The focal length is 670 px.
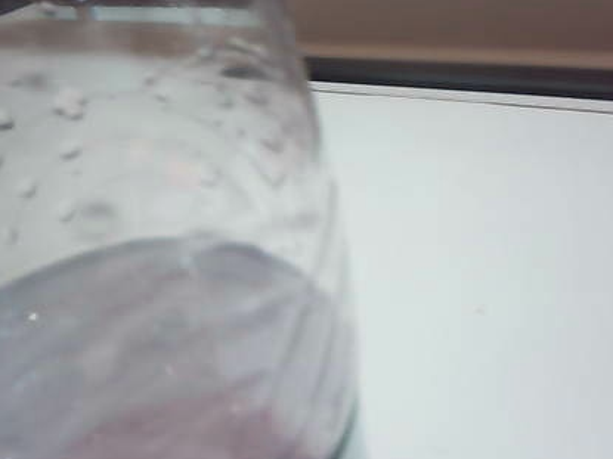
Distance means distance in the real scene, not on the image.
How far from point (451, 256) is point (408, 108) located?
0.585ft

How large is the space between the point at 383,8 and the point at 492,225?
288 millimetres

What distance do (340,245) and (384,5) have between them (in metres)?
0.295

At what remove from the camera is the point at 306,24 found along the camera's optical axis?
1.961 feet

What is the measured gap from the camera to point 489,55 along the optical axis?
1.731 feet

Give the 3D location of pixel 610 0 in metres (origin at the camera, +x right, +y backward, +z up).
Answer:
(0.203, -0.474, 0.153)

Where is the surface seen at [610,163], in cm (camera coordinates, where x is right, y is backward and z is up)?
(15.8, -36.6, 3.4)

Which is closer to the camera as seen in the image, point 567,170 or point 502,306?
point 502,306

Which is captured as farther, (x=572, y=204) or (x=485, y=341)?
(x=572, y=204)

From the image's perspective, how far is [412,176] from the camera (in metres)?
0.381

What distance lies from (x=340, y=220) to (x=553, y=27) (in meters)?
0.257

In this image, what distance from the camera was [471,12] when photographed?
1.714 feet

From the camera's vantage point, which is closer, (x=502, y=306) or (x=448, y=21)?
(x=502, y=306)

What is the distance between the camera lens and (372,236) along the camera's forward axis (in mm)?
334

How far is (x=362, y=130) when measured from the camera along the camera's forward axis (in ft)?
1.456

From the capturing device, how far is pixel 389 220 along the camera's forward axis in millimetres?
345

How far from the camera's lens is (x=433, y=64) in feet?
1.758

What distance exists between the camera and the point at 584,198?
1.114 ft

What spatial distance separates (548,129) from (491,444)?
24.3cm

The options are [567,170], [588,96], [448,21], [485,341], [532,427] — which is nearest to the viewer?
[532,427]

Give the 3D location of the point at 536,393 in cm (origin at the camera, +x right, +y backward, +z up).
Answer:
(7.9, -23.7, -5.7)

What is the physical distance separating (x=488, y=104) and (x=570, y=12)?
10.3 centimetres

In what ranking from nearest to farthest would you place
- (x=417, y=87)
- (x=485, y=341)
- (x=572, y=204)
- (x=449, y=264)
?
(x=485, y=341)
(x=449, y=264)
(x=572, y=204)
(x=417, y=87)
